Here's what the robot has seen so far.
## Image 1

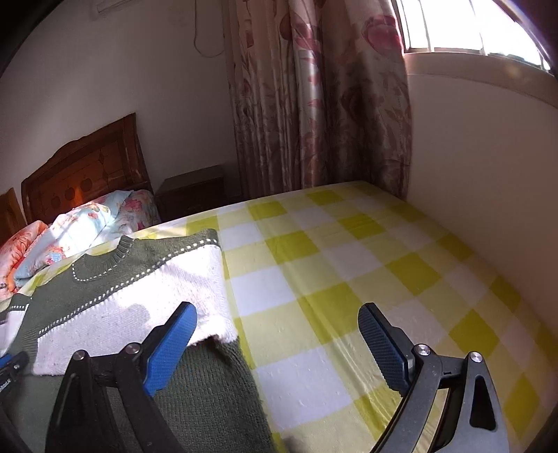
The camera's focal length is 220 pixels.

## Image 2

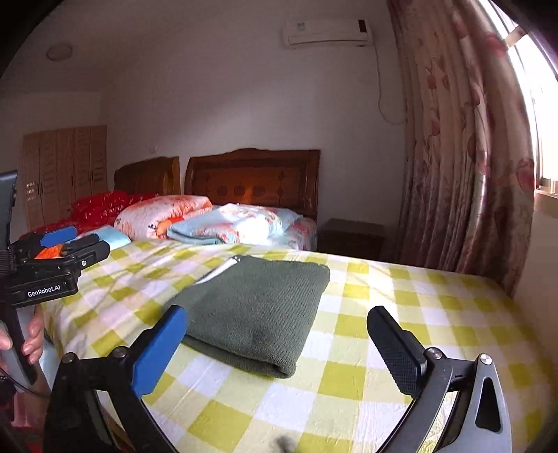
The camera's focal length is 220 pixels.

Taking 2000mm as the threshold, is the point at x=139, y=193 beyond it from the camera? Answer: yep
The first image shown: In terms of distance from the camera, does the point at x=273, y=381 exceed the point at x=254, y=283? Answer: nope
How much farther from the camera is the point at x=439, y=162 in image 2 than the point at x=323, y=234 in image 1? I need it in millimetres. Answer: 457mm
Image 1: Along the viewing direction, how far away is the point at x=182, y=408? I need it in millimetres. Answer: 108mm
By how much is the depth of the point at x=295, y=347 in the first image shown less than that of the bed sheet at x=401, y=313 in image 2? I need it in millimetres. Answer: 175mm
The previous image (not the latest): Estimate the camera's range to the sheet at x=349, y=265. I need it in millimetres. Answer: 232mm
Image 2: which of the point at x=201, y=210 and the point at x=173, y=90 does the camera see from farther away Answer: the point at x=173, y=90
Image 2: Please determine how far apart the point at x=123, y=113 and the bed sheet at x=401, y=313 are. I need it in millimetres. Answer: 4453mm
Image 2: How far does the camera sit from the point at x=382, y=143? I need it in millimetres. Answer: 1483mm
